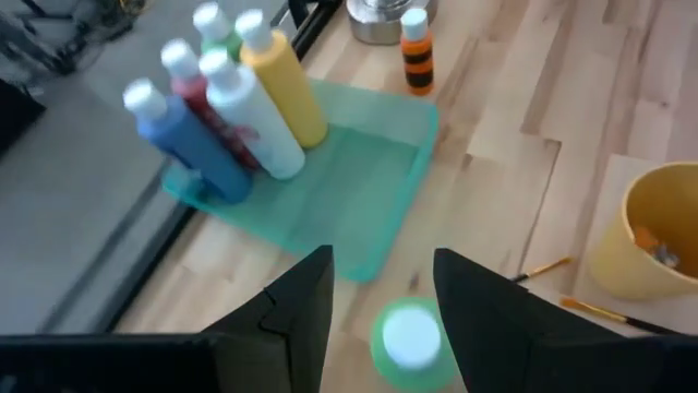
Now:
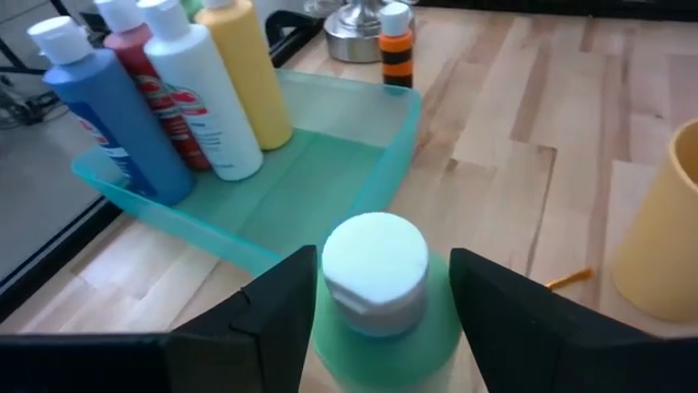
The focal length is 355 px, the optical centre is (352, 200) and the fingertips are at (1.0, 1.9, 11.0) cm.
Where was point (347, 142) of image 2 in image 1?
[375, 138]
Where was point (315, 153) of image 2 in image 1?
[349, 149]
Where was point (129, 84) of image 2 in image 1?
[196, 122]
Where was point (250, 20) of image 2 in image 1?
[288, 56]
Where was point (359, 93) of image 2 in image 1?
[383, 98]
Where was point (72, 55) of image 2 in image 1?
[157, 114]
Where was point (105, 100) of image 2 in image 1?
[182, 140]
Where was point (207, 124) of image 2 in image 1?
[261, 146]
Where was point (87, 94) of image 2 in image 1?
[170, 139]
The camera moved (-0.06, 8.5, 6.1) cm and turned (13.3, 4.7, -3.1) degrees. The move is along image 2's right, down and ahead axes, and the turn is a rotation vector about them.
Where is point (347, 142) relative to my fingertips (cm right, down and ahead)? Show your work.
Match in image 1: (375, 138)
Lens distortion: small
Without the rotation = (375, 138) rotated by (-13.3, -4.7, 3.1) degrees = (347, 222)
Shift in y = 222 - 142 = 80 px
Pixels from centre = 222 - 200 = 22 px
Depth = (focal length × move down - pixels from centre × move ahead) / shift = (355 × 8.5 - 22 × 6.1) / 80 = (3017.5 - 134.2) / 80 = 2883.3 / 80 = 36.0 cm
Right of the camera = (x - centre x) × depth / focal length = (347 - 352) × 36.0 / 355 = -0.5 cm
Down from the camera = (y - centre y) × depth / focal length = (142 - 200) × 36.0 / 355 = -5.9 cm
From the fingertips = (right, down, depth) - fingertips = (-0.5, -5.9, 36.0) - (1.0, 1.9, 11.0) = (-1.5, -7.8, 25.0) cm
Between the fingers? no
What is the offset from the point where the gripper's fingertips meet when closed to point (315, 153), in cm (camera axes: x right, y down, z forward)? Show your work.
Match in image 1: (349, 149)
Lens distortion: small
Without the rotation = (349, 149) rotated by (-13.3, -4.7, 3.1) degrees = (320, 231)
Shift in y = 231 - 153 = 78 px
Pixels from centre = 231 - 200 = 31 px
Depth = (focal length × move down - pixels from centre × move ahead) / shift = (355 × 8.5 - 31 × 6.1) / 78 = (3017.5 - 189.1) / 78 = 2828.4 / 78 = 36.3 cm
Right of the camera = (x - centre x) × depth / focal length = (315 - 352) × 36.3 / 355 = -3.8 cm
Down from the camera = (y - centre y) × depth / focal length = (153 - 200) × 36.3 / 355 = -4.8 cm
From the fingertips = (right, down, depth) - fingertips = (-3.8, -4.8, 36.3) - (1.0, 1.9, 11.0) = (-4.8, -6.7, 25.3) cm
Between the fingers? no
